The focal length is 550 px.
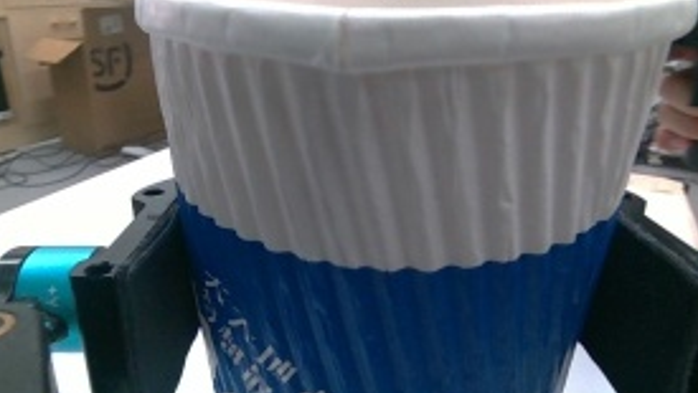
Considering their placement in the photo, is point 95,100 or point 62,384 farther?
point 95,100

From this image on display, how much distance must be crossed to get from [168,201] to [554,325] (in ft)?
0.199

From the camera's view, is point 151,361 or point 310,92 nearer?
point 310,92

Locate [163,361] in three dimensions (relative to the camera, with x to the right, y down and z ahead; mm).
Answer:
(-28, 25, 80)

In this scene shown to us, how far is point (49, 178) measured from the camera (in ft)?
7.340

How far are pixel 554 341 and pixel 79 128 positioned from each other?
2775mm

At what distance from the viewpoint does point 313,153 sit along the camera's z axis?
56 millimetres

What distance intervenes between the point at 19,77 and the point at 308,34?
2.977 metres

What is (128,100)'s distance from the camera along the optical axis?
100.77 inches

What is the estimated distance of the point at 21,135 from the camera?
259.1cm

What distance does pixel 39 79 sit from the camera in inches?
103.17

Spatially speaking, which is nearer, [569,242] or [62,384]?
[569,242]

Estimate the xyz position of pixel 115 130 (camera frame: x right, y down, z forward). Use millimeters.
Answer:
(-1097, -309, 2550)

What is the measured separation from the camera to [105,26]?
7.824ft

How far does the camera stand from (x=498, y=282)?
0.064 metres

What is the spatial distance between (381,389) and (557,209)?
3.0 cm

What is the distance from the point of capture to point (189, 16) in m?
0.058

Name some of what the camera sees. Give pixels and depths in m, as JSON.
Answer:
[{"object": "single paper cup", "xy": [402, 234], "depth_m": 0.059}]
